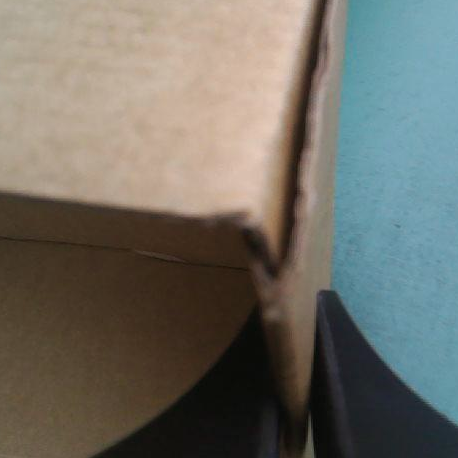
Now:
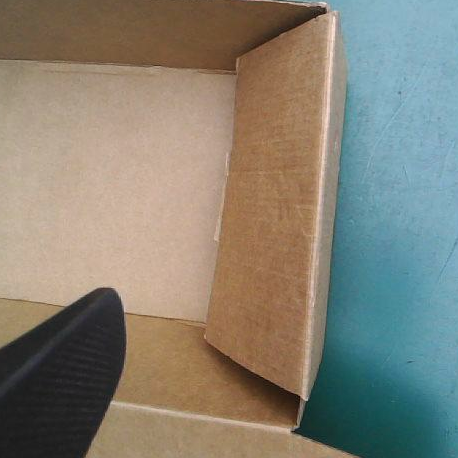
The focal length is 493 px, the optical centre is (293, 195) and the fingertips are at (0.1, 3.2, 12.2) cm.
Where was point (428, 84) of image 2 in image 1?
[430, 222]
